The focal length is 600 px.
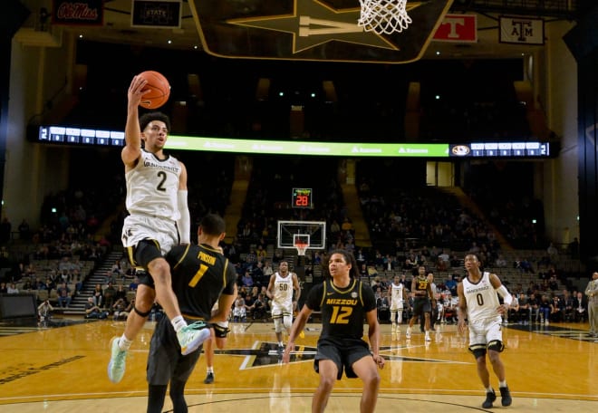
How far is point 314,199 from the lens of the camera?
1497 inches

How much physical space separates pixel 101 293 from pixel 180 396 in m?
19.7

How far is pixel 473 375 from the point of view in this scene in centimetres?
970

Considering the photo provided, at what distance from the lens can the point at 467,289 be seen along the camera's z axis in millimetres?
8117

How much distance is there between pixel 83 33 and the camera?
34.4m

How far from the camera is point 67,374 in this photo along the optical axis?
9.08 m

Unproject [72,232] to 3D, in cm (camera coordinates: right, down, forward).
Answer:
(-1109, 127, 2947)

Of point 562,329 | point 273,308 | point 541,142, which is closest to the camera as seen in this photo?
point 273,308

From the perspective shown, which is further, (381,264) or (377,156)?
(377,156)

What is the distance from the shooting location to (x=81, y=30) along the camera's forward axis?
33781 millimetres

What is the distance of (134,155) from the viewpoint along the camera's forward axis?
15.4ft

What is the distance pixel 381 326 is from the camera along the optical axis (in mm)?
21234

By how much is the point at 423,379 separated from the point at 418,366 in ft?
4.96

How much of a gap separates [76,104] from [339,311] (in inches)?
1251

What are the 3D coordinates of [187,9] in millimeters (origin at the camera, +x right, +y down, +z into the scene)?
(-5792, -10200, 31078)

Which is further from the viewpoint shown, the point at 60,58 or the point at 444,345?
the point at 60,58

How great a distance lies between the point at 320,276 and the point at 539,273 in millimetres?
9873

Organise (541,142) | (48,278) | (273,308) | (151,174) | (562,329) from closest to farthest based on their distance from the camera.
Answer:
(151,174) → (273,308) → (562,329) → (48,278) → (541,142)

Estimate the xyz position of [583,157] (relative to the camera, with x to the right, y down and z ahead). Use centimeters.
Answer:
(1269, -220, 2673)

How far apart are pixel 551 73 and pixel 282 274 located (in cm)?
2567

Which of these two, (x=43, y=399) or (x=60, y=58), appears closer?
(x=43, y=399)

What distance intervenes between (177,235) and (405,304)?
18.6 meters

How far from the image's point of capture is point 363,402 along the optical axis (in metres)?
5.27
